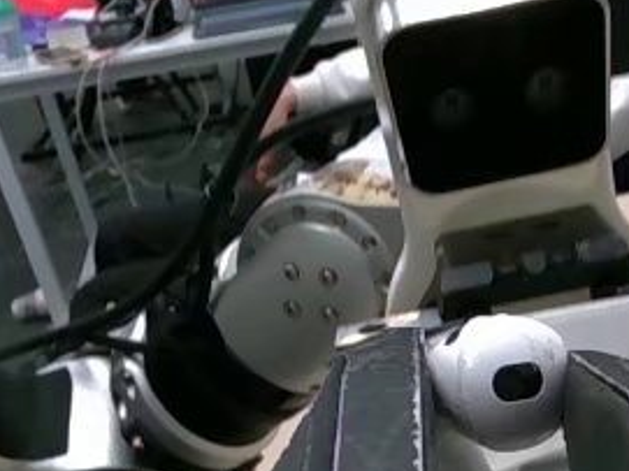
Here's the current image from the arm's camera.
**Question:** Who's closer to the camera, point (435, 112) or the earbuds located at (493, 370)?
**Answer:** The earbuds located at (493, 370)

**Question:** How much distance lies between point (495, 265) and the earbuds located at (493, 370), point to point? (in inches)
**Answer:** 3.0 inches

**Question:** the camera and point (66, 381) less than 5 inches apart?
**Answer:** No

